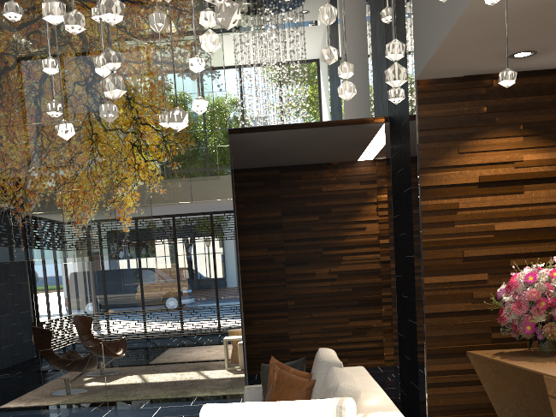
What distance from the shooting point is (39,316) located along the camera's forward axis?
7227 mm

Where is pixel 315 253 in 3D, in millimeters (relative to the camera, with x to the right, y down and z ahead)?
(508, 622, 10187)

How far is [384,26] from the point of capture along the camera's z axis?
7.42m

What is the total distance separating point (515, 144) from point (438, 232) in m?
0.87

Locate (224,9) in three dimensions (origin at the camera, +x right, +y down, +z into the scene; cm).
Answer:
(-8, -29, 120)

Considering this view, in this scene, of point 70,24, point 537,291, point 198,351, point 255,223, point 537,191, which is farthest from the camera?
point 255,223

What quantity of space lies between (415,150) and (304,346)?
4710 millimetres

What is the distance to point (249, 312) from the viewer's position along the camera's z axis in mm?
10127

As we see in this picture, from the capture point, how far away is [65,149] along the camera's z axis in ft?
21.1

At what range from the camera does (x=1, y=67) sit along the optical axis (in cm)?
647

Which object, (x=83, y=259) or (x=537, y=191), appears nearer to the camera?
(x=537, y=191)

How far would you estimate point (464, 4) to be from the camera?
14.7 ft

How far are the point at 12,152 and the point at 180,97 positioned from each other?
1.50 meters

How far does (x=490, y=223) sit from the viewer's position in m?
5.89

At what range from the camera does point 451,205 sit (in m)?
5.89

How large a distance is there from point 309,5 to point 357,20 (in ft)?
1.54

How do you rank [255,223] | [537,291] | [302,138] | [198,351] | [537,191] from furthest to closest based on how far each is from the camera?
[255,223] → [302,138] → [198,351] → [537,191] → [537,291]

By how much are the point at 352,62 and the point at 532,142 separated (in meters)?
2.10

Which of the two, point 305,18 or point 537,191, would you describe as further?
point 305,18

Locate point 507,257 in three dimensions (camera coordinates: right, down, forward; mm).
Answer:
(1794, 388, 5880)

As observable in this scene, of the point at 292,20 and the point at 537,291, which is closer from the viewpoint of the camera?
the point at 537,291

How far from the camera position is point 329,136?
8222 millimetres

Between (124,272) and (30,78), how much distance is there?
194 cm
